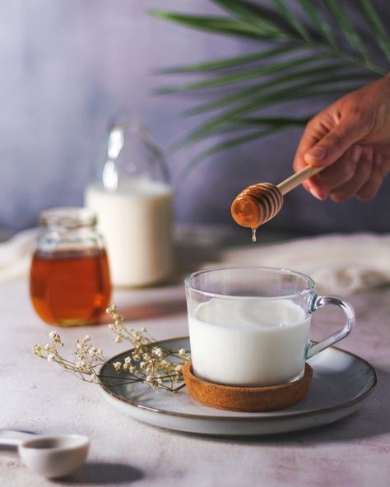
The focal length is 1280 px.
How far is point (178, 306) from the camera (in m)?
1.287
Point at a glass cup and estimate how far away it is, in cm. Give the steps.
Pixel: (254, 325)
Edges: (188, 325), (353, 322)
Span in the image = sqrt((353 - 188)^2 + (325 - 322)^2) = 165 px
Physical span ≈ 11.8 cm
Distance from the camera = focal length * physical span / span in the image = 1280 * 11.8 / 165 = 91.5 cm
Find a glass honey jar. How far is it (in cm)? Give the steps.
Pixel: (69, 268)
Edges: (67, 207), (71, 325)
Span in the image = sqrt((71 - 67)^2 + (325 - 207)^2) = 118 px
Physical span ≈ 10.9 cm
Distance from the camera = focal length * physical span / span in the image = 1280 * 10.9 / 118 = 118.2 cm
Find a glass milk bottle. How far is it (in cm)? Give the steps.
Pixel: (134, 207)
Edges: (124, 123), (142, 285)
Span in the image = sqrt((142 - 124)^2 + (285 - 123)^2) = 163 px
Physical span ≈ 17.4 cm
Distance from the camera = focal length * physical span / span in the image = 1280 * 17.4 / 163 = 136.6 cm
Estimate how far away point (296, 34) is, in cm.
151.7
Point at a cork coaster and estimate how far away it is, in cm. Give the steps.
Pixel: (247, 393)
Edges: (189, 391), (306, 393)
Span in the image = sqrt((306 - 189)^2 + (393 - 391)^2) = 117 px
Physical span ≈ 8.2 cm
Distance from the camera = focal length * physical span / span in the image = 1280 * 8.2 / 117 = 89.7 cm
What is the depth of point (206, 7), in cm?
154.7
